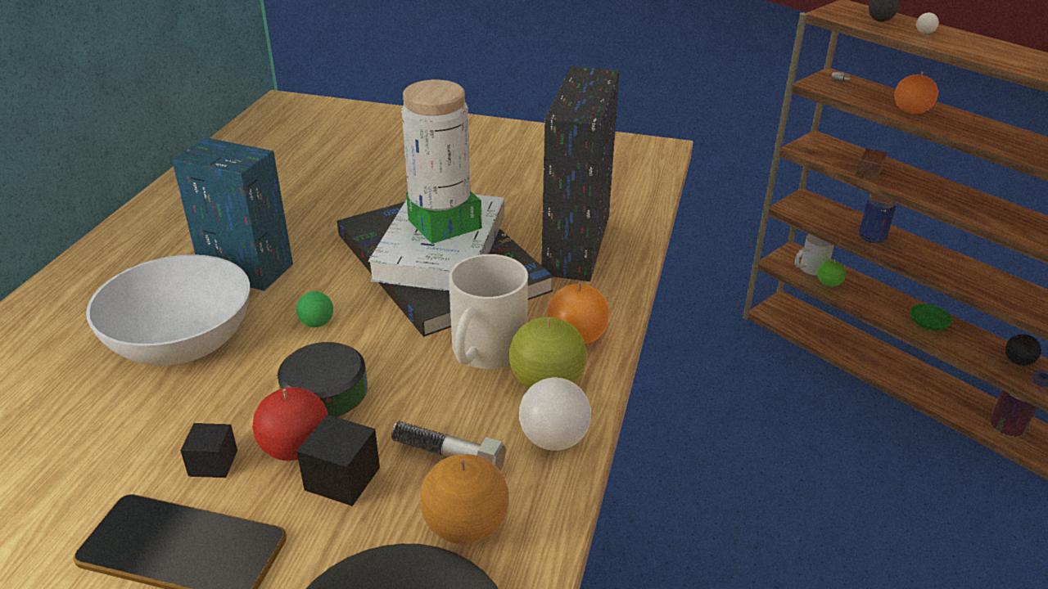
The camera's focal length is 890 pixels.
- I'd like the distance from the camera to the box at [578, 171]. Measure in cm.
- roughly 97.6 centimetres
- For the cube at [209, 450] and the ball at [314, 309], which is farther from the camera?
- the ball
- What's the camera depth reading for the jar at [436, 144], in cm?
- roughly 96.1 centimetres
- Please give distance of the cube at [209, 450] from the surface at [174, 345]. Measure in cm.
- roughly 13.9 centimetres
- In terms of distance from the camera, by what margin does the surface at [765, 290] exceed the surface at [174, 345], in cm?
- roughly 153.9 centimetres
